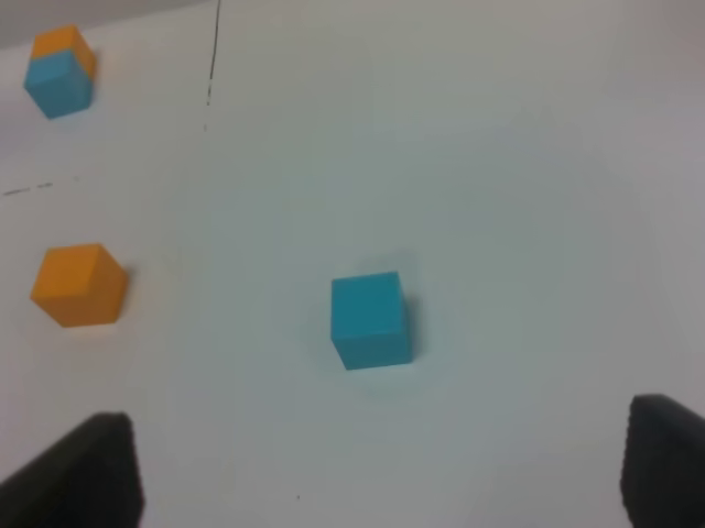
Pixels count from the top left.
Prompt: For a 2 centimeters opening, is the cyan cube at (371, 319) narrow enough?
Response: no

Prompt: Determine whether the cyan cube at (371, 319) or the orange cube at (77, 286) is closer to the camera.
Response: cyan cube

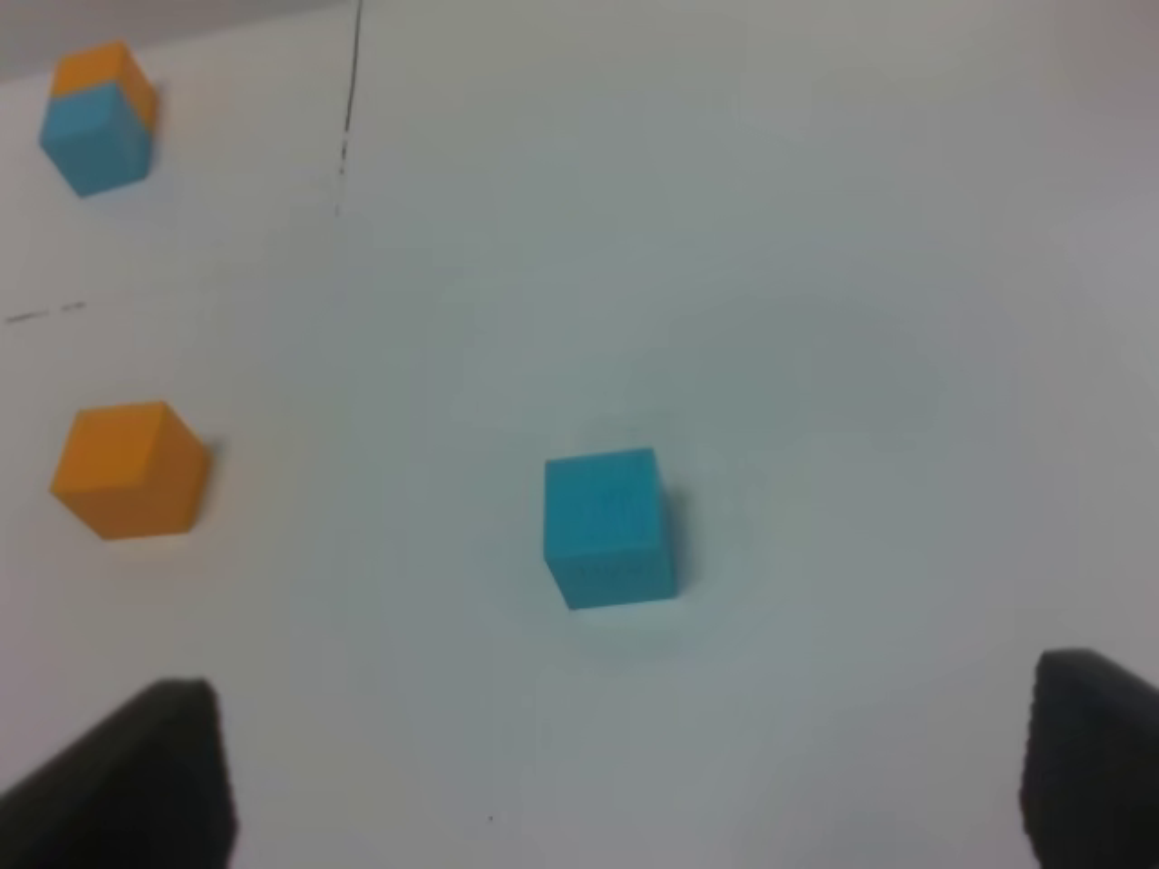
Prompt: For a 6 centimeters opening, is the loose cyan cube narrow enough?
Response: yes

